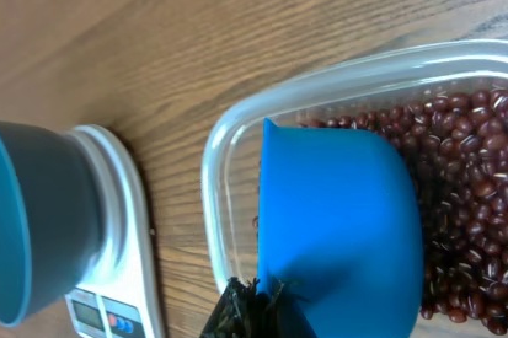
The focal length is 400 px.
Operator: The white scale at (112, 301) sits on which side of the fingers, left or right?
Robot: left
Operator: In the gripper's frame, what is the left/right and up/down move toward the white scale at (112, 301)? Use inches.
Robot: 5.7 inches left, then 7.9 inches down
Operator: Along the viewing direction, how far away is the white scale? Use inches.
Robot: 14.4 inches
